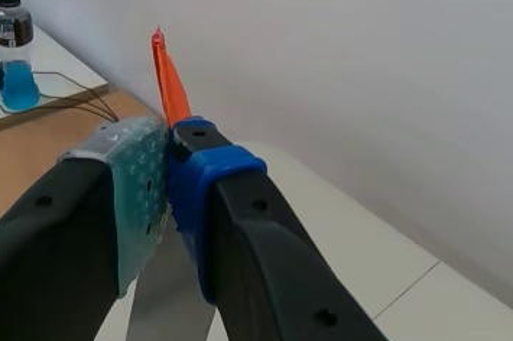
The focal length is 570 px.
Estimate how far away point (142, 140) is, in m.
0.115
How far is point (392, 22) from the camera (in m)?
0.684
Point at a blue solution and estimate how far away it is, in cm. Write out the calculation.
Location: (20, 91)
Opposite edges: (20, 61), (20, 110)
Span in the image = 110 - 61 = 49 px
Real span ≈ 9.3 cm
Depth = focal length × real span / span in the image = 570 × 9.3 / 49 = 108.2 cm
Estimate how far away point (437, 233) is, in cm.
73.7
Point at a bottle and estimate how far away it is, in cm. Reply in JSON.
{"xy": [10, 20], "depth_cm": 97.5}
